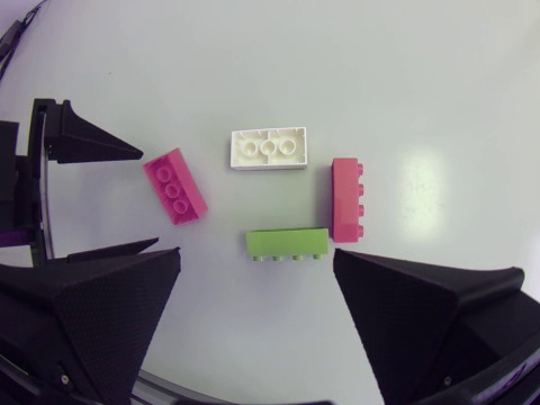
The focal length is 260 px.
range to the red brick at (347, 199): 7.2 inches
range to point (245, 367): 8.9 inches
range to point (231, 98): 9.3 inches
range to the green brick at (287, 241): 7.5 inches
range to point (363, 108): 8.3 inches
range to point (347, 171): 7.2 inches
